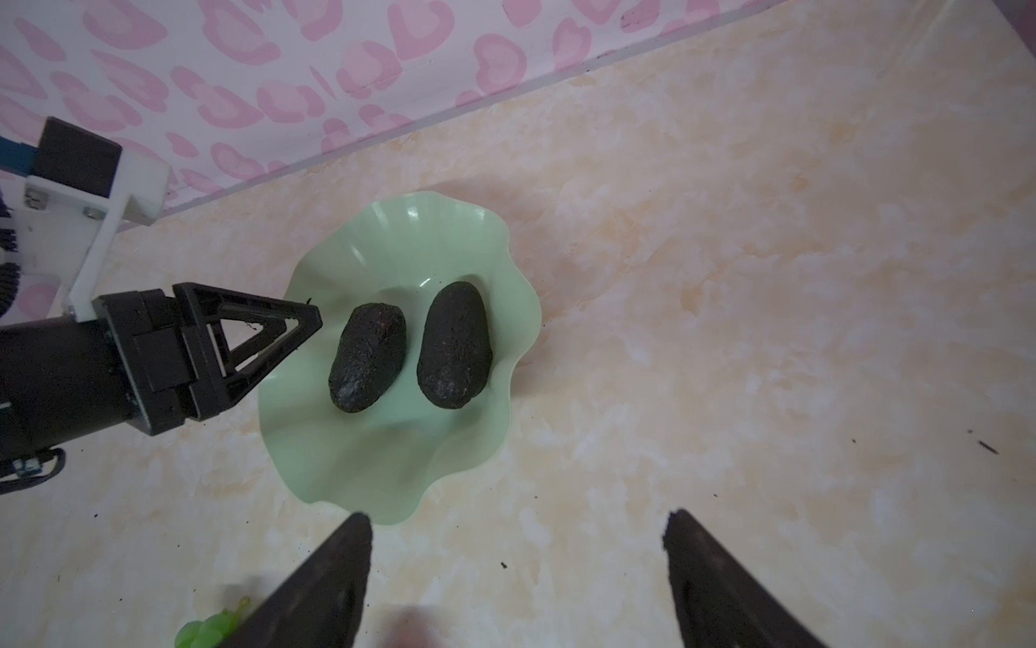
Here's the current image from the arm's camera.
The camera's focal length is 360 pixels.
Work out how long the avocado at pixel [455, 358] is.
=> It's 9.1 centimetres long.
Would the avocado at pixel [455, 358] go between two walls 3 centimetres apart? True or false?
=> False
Please give distance of the fruit bowl at pixel [365, 462] from the avocado at pixel [455, 358].
=> Roughly 9.5 centimetres in a straight line.
From this vantage point, how far off is the fruit bowl at pixel [365, 462]?
=> Somewhere near 26.0 centimetres.
